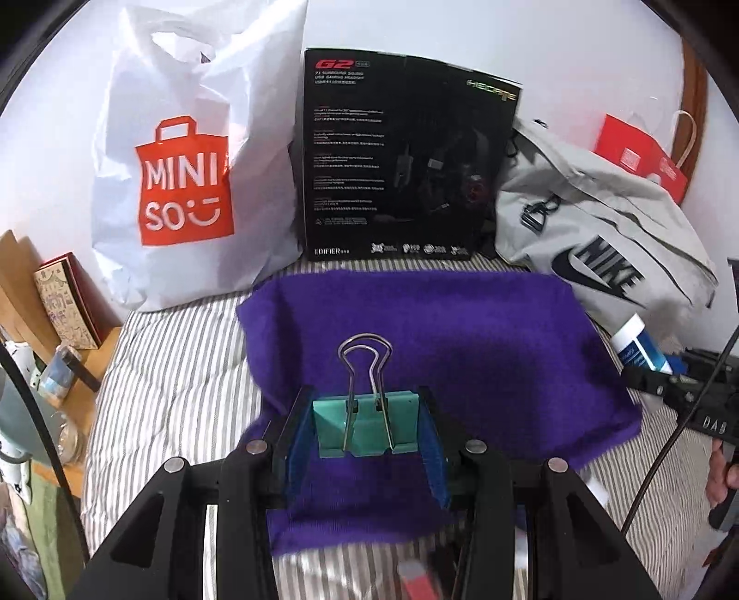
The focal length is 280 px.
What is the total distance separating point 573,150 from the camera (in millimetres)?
207

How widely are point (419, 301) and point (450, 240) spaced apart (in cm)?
10.4

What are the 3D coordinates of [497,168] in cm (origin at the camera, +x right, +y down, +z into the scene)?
(14.3, -16.5, 25.2)

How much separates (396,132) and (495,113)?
0.347 feet

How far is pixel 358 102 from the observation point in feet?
0.63

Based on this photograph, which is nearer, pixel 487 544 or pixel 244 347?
pixel 487 544

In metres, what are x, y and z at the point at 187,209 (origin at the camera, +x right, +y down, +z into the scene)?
(-0.134, -0.084, 0.172)

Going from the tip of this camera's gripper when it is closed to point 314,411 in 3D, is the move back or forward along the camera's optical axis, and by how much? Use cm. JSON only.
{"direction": "back", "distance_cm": 2.5}

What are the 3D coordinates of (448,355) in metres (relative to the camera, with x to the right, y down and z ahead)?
(0.075, 0.031, 0.246)

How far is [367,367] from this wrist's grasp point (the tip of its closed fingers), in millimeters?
100

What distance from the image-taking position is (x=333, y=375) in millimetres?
223

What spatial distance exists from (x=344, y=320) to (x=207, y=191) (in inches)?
6.35

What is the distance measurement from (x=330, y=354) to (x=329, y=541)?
0.484 feet

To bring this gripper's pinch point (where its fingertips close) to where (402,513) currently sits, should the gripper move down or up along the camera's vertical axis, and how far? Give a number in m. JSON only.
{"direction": "down", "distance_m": 0.094}

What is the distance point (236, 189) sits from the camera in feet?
0.59

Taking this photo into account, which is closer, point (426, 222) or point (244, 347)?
point (244, 347)

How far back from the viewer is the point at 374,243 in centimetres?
31.5

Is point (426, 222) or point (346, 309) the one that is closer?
point (346, 309)

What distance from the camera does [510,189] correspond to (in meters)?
0.29

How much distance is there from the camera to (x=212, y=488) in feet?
0.20

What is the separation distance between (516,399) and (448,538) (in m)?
0.13

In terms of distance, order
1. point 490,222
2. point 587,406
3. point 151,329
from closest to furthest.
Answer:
point 587,406, point 151,329, point 490,222

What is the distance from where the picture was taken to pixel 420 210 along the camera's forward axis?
287mm

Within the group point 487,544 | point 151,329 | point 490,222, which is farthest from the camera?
point 490,222

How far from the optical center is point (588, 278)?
25.9 cm

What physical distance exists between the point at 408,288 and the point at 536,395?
0.529 feet

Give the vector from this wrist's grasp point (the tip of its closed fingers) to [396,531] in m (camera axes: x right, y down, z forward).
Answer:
(0.021, 0.105, 0.019)
